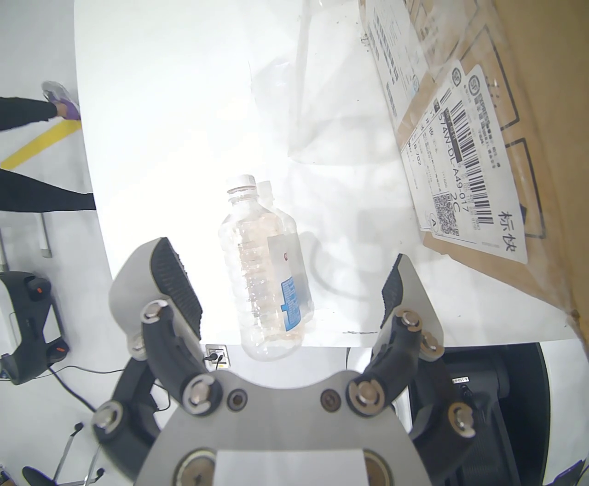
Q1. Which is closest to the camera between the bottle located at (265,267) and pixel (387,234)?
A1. bottle located at (265,267)

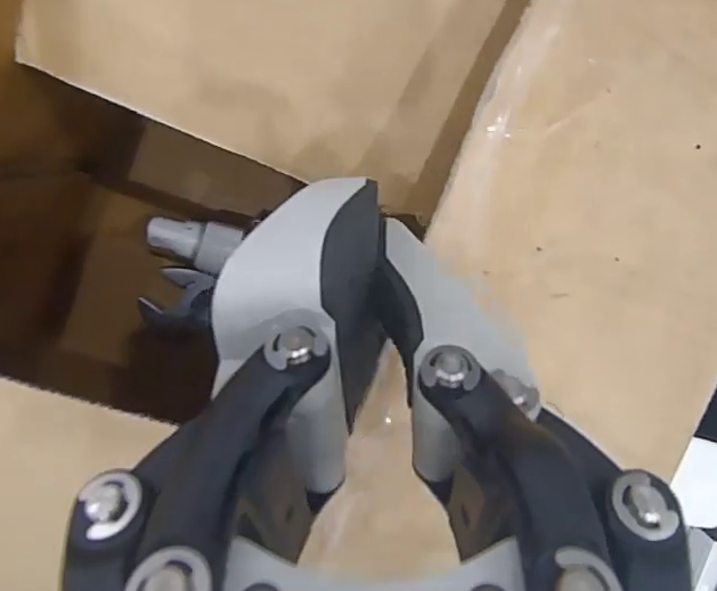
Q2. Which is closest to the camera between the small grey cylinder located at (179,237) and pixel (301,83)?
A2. pixel (301,83)

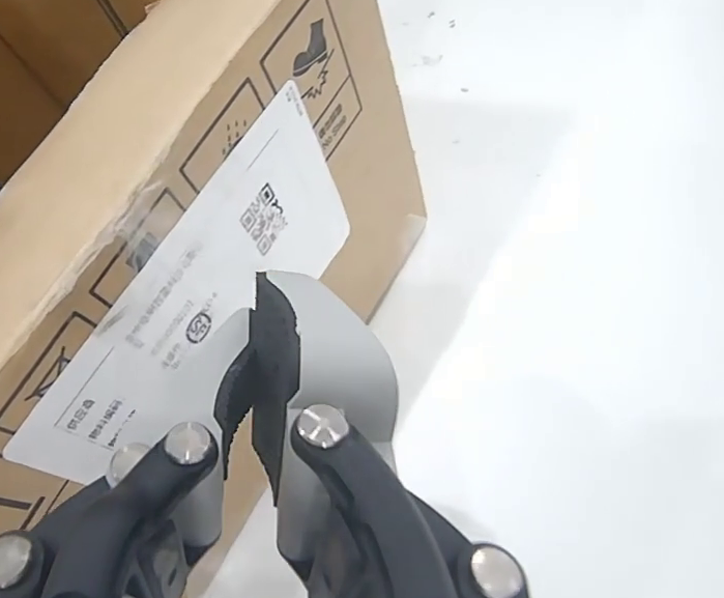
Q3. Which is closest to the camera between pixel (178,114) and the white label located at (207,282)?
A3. pixel (178,114)

